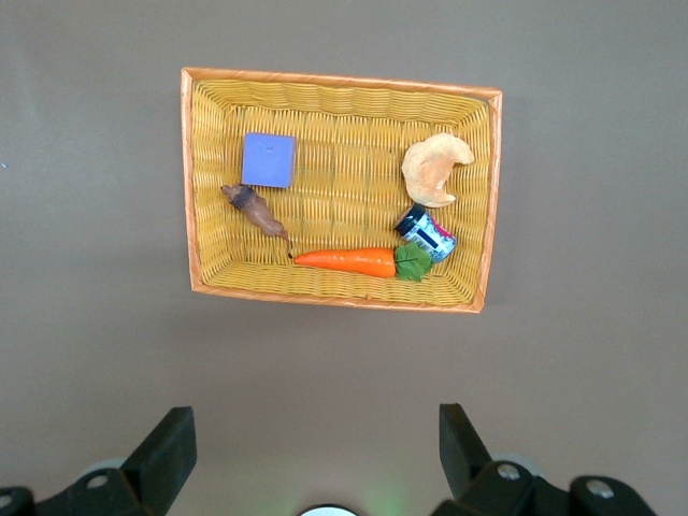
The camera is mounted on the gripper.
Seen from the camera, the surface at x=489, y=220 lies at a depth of 54 centimeters.
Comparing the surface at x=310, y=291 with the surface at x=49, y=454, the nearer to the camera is the surface at x=310, y=291.
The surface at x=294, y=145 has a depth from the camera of 53 centimeters.
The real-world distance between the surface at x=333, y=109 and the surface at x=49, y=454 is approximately 70 centimeters.
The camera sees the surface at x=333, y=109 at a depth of 55 centimeters.
